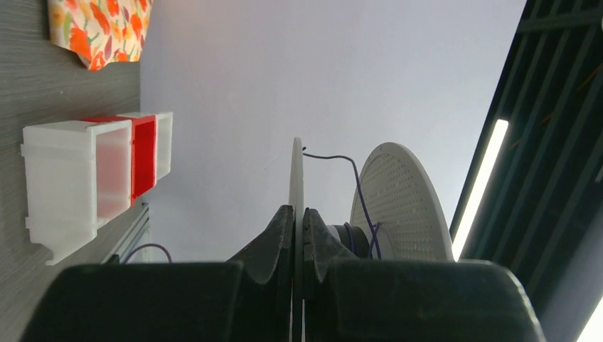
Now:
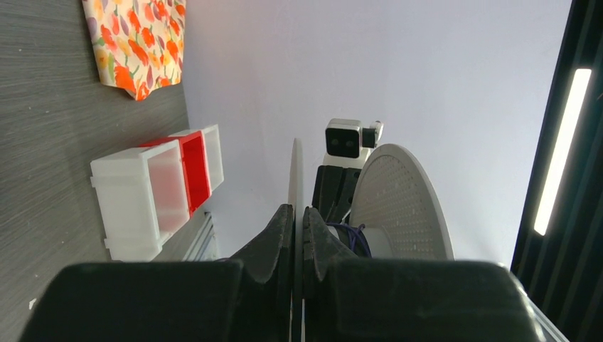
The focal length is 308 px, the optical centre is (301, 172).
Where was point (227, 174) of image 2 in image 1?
[174, 165]
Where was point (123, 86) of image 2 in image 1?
[77, 51]
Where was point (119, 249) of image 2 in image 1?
[43, 231]
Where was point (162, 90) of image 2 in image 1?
[118, 64]
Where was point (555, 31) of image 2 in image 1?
[490, 84]
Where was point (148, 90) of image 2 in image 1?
[104, 62]
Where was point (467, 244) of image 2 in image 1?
hidden
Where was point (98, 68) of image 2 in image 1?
[50, 24]
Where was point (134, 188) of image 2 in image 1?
[75, 164]
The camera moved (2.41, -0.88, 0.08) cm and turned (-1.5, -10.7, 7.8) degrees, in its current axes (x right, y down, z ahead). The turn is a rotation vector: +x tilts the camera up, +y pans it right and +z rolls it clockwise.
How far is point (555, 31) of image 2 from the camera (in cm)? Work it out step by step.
Same point in image 1: (490, 84)
Lens distortion: small
Corrected for the turn = (490, 84) rotated by (1.5, 10.7, -7.8) degrees = (565, 28)
Shift in x = 565 − 555 = 10 px
Pixels from centre = 565 − 301 = 264 px
Depth = (focal length × move right − pixels from centre × move ahead) ÷ shift = (308 × 2.41 − 264 × 0.08) ÷ 10 = (742.28 − 21.12) ÷ 10 = 721.16 ÷ 10 = 72.1 cm
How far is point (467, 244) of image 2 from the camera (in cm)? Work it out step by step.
Same point in image 1: hidden, so can't triangulate
Estimated depth ≈ 94.2 cm
